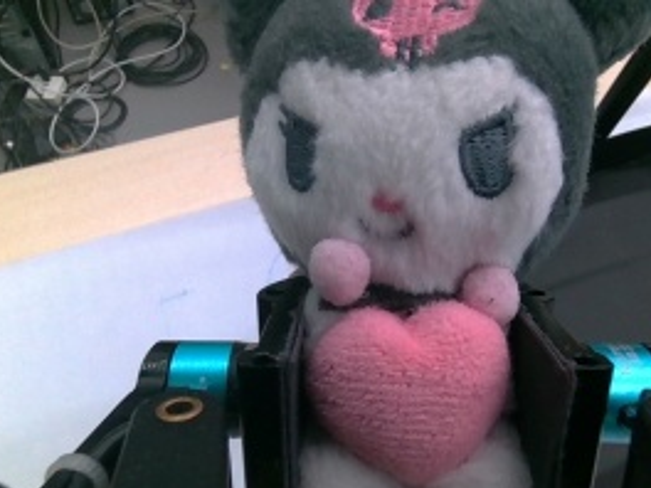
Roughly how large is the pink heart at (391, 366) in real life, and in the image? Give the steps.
Physical size ≈ 2.6 cm
Edge pixels: (330, 328), (488, 428)
Size in the image = √((488 − 330)² + (428 − 328)²) = 187 px
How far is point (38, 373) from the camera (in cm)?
23.4
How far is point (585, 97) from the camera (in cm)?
6.8
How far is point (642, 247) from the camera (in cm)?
28.9
